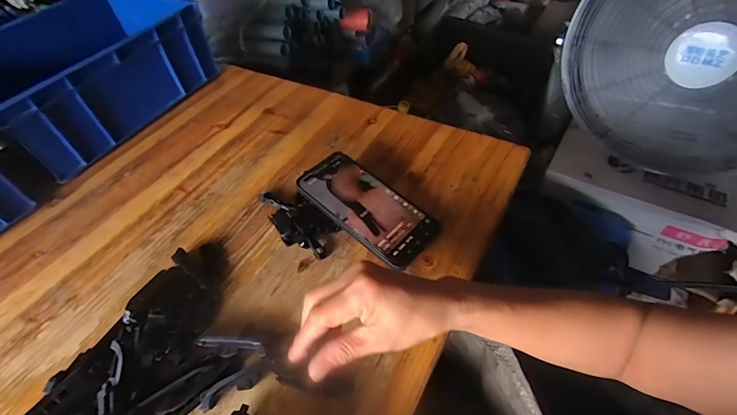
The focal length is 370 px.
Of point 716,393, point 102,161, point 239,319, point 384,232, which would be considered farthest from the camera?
point 102,161

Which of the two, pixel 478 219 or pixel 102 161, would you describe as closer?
pixel 478 219

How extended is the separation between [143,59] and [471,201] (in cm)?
55.2

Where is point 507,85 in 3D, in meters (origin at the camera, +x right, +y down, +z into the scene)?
(0.465, -0.408, 1.224)

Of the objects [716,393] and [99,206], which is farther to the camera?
[99,206]

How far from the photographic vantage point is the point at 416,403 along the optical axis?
0.303 meters

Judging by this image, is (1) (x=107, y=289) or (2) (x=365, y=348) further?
(1) (x=107, y=289)

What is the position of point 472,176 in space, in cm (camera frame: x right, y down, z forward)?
(13.4, -4.0, 46.9)

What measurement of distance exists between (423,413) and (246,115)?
0.526 metres

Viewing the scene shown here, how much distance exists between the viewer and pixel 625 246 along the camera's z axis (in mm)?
662

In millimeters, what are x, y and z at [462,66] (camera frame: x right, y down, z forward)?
(337, -505, 1308)

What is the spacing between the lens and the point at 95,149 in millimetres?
556

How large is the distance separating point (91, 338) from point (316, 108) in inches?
16.47

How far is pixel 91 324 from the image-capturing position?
37.7cm

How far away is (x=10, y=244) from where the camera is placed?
1.512 ft

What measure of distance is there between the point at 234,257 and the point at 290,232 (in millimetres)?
72

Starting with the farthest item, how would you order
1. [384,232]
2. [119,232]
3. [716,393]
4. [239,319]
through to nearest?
1. [119,232]
2. [384,232]
3. [239,319]
4. [716,393]

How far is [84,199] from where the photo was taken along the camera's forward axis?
1.654 feet

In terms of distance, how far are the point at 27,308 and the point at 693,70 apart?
975 mm

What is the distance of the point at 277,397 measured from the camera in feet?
1.032

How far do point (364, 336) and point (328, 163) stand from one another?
0.246 m

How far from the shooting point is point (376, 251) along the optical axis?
38.8cm

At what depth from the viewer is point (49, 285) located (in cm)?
41.6
